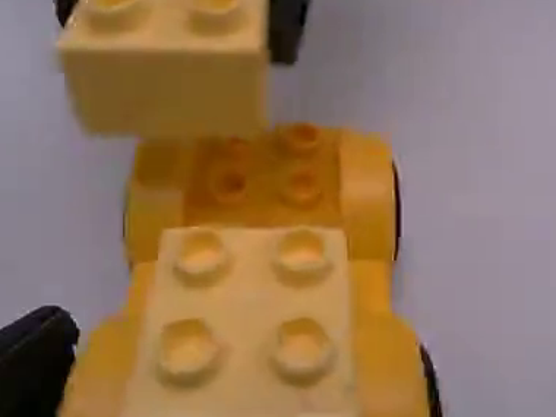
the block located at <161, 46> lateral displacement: Left: 3.0cm.
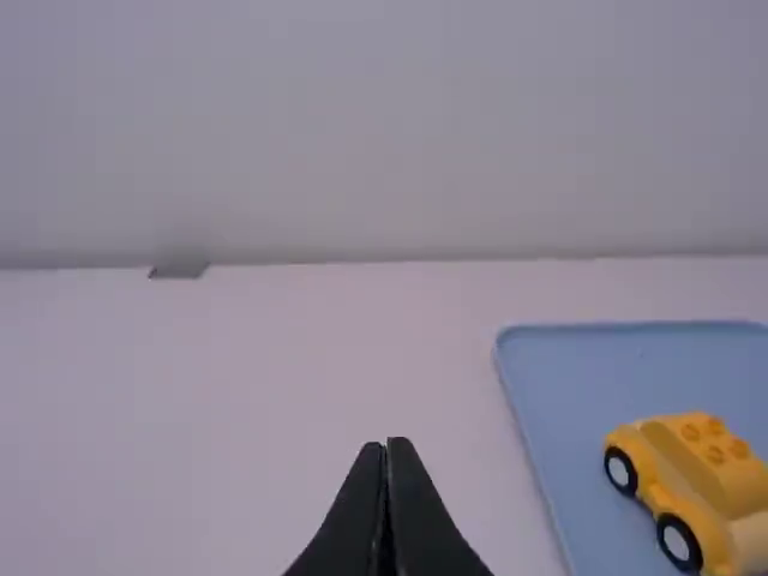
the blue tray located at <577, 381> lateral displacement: Right: 15.9cm.
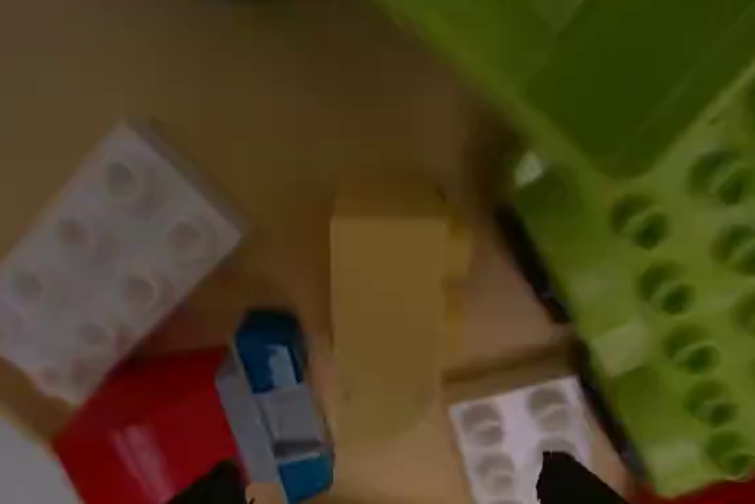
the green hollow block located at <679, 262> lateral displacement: Right: 5.4cm.
